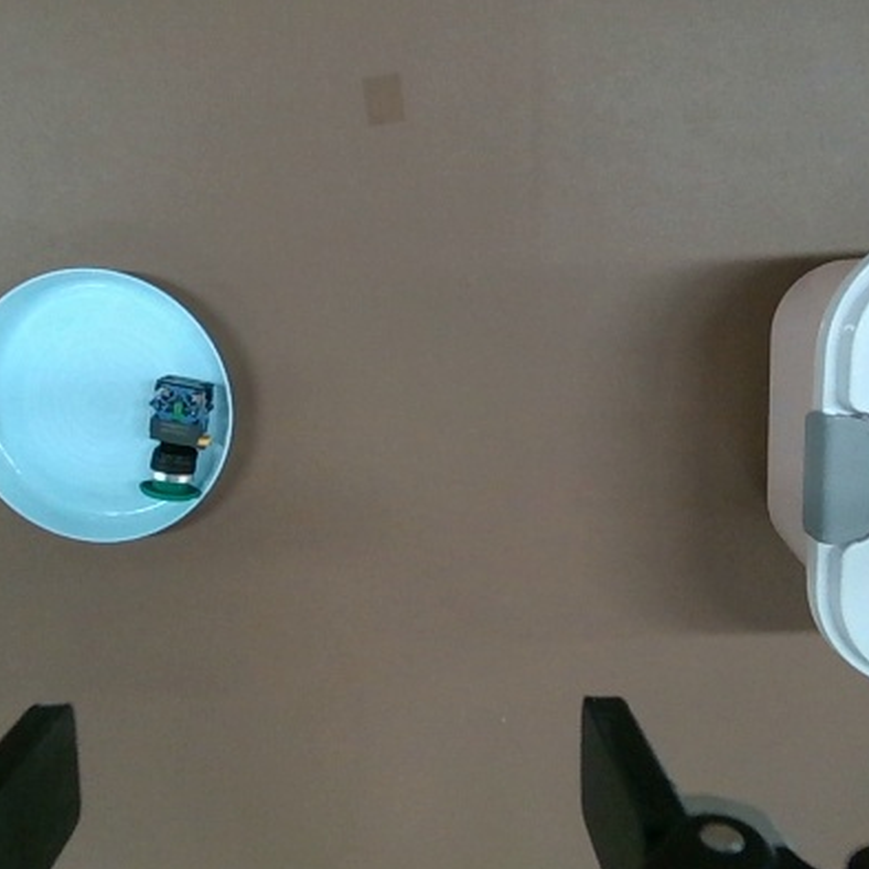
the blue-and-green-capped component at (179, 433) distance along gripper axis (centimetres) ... 38.8
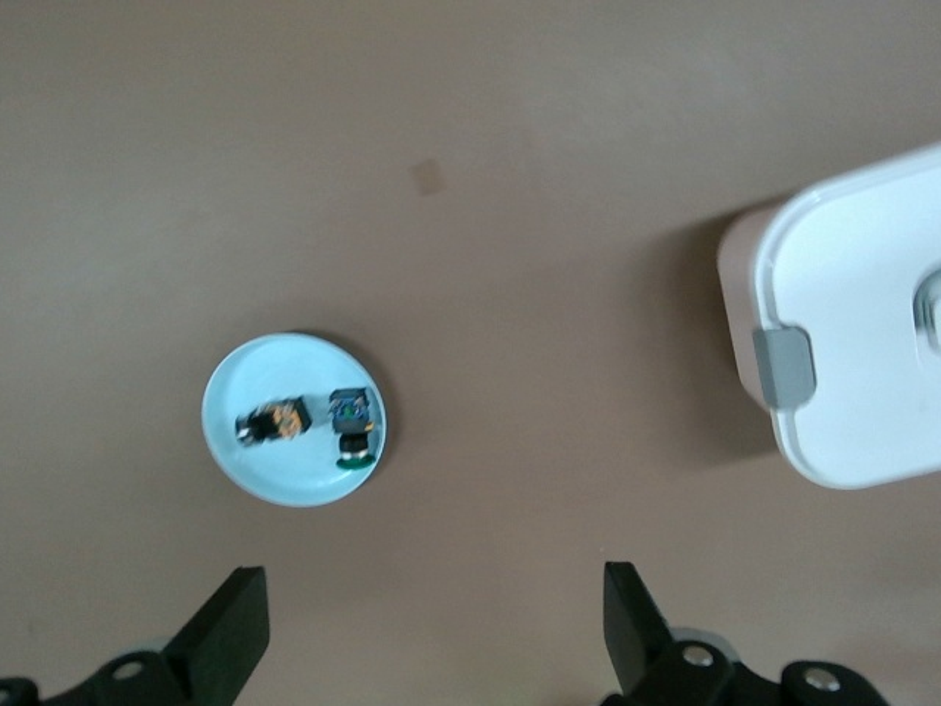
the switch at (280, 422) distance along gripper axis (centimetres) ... 39.5
